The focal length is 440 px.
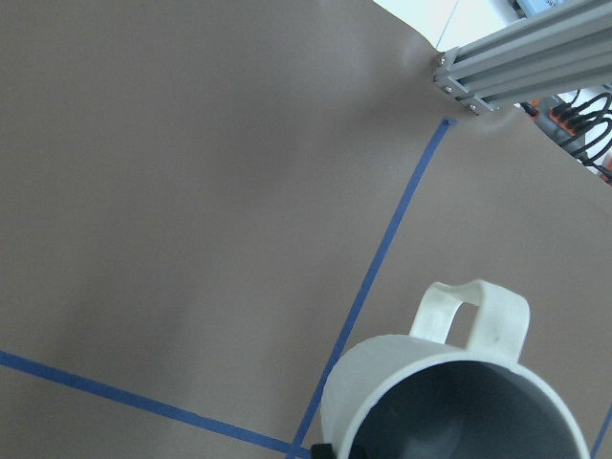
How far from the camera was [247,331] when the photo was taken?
0.39 meters

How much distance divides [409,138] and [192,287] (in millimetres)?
242

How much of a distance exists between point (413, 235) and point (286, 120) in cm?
16.7

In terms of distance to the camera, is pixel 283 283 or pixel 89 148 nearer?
pixel 89 148

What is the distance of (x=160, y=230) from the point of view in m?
0.36

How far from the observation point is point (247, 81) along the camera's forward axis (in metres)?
0.37

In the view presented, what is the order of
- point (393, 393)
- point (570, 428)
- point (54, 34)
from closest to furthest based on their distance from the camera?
point (570, 428) < point (393, 393) < point (54, 34)

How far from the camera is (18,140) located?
318mm

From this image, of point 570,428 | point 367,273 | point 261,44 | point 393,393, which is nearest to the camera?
point 570,428

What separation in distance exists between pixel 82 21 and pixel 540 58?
337 millimetres

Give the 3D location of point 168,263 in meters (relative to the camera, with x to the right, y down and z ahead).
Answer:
(-0.112, 0.025, 0.361)

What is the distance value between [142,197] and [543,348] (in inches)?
18.13

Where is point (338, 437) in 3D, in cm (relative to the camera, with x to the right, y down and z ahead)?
(1.1, 7.2, 15.5)

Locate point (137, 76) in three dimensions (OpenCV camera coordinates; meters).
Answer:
(-0.130, -0.119, 0.341)

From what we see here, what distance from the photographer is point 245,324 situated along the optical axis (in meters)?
0.39

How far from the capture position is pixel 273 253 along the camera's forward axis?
15.39 inches

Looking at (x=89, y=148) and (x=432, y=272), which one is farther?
(x=432, y=272)

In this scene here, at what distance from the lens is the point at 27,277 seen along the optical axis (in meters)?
0.33

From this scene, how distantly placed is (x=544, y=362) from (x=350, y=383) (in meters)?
0.44

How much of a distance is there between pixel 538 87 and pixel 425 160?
4.46 inches

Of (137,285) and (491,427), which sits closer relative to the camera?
(491,427)

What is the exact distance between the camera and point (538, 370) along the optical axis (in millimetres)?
511

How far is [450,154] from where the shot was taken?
44.2cm
